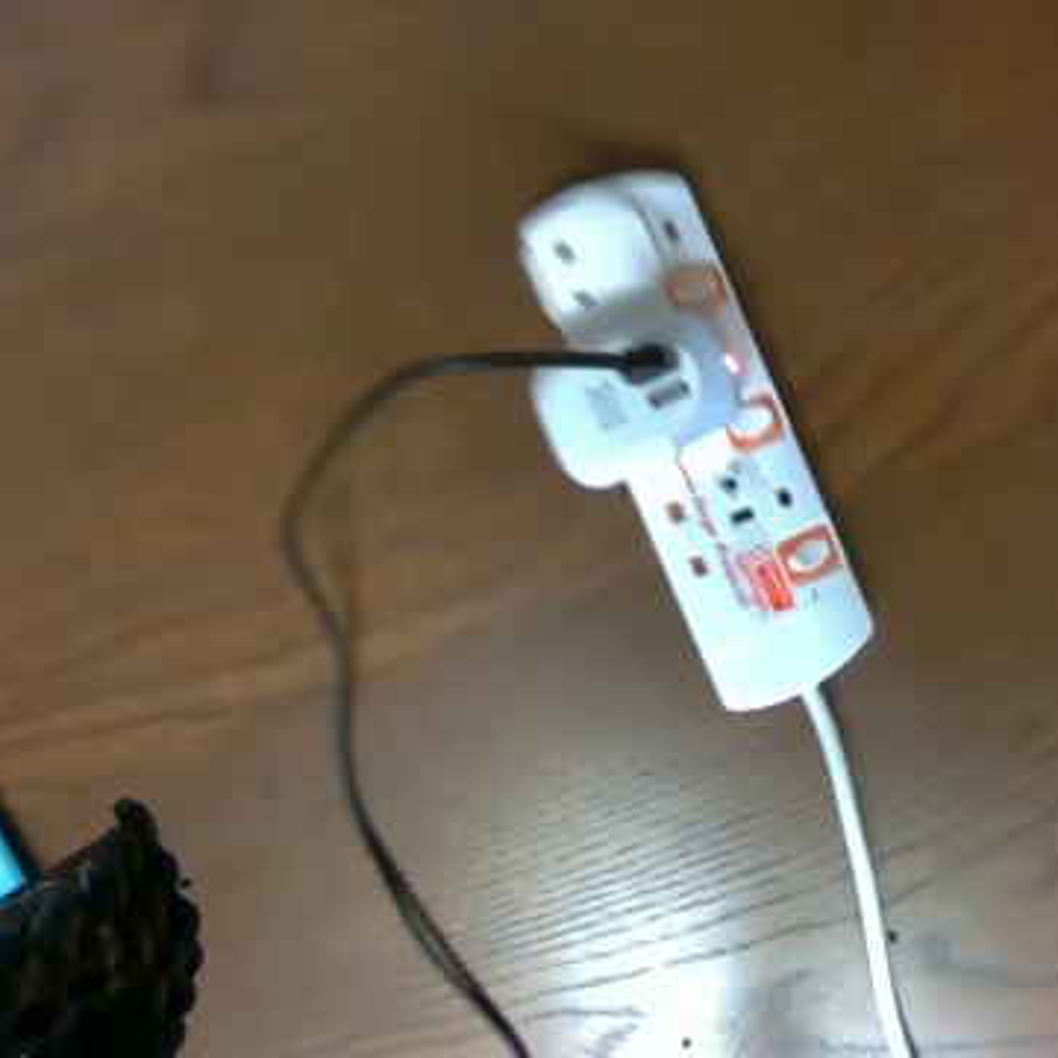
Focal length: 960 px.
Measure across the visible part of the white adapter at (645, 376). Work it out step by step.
Physical size ≈ 21.0 cm
Endpoints: (566, 191), (785, 701)
Size in pixels = sqrt((785 - 566)^2 + (701 - 191)^2) = 555 px
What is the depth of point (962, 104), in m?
0.36
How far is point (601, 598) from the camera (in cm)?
39.5
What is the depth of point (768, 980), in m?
0.40
